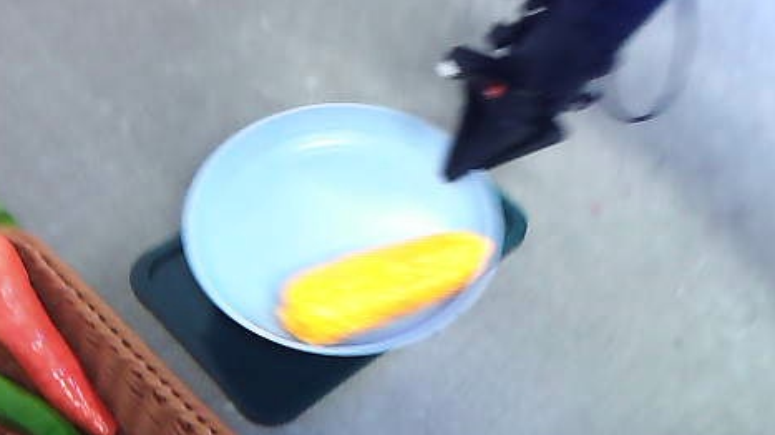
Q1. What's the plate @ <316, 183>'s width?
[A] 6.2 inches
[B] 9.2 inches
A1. [B] 9.2 inches

